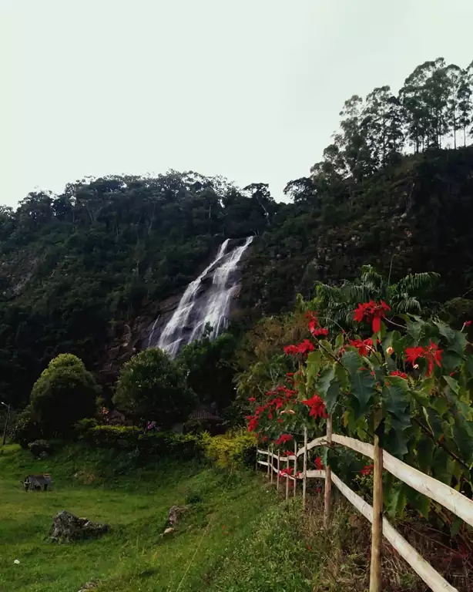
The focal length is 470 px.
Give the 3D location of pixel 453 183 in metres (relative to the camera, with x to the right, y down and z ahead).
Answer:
(14.98, -7.74, 32.66)

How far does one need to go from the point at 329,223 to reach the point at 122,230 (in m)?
28.9

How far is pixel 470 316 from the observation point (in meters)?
20.4

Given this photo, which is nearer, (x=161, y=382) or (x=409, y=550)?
(x=409, y=550)

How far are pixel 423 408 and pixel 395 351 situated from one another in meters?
0.48

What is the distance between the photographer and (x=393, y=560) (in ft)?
9.45

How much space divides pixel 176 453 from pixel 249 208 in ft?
117

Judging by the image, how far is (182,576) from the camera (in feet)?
17.4

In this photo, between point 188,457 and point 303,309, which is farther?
point 188,457

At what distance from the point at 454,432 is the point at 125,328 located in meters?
39.9

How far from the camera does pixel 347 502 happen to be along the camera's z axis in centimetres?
421

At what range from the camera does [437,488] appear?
6.15 feet

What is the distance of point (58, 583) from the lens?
655cm

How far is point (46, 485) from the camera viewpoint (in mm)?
14758

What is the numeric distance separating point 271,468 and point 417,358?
7635 mm

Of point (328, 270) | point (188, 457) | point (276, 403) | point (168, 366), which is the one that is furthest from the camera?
point (328, 270)

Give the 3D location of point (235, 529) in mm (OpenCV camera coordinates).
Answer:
(-16, 3261, 6613)

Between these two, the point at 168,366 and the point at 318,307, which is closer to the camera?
the point at 318,307

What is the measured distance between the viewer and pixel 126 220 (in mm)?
57250

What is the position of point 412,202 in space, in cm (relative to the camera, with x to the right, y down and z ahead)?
(1171, -623, 3144)

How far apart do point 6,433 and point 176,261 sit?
67.0 ft

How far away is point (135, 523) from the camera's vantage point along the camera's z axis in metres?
9.85

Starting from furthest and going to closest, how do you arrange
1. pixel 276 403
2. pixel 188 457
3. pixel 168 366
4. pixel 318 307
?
1. pixel 168 366
2. pixel 188 457
3. pixel 318 307
4. pixel 276 403
